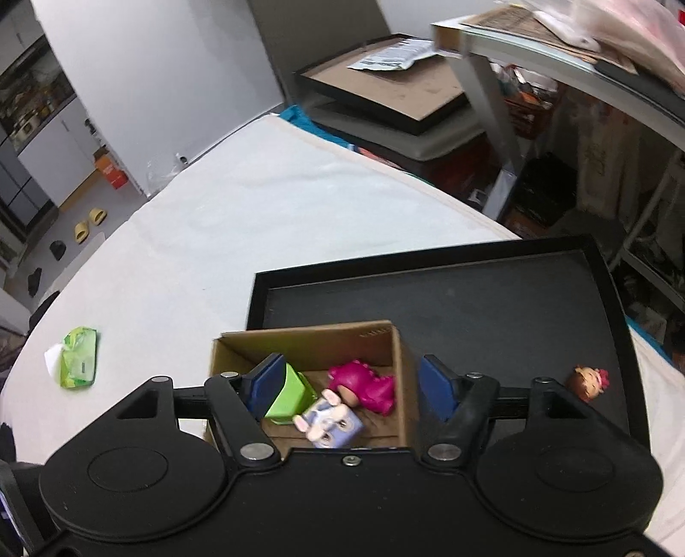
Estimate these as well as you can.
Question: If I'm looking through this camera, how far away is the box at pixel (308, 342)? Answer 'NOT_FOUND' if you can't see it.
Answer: Depth: 0.243 meters.

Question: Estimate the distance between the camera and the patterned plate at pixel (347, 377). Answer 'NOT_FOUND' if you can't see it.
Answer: NOT_FOUND

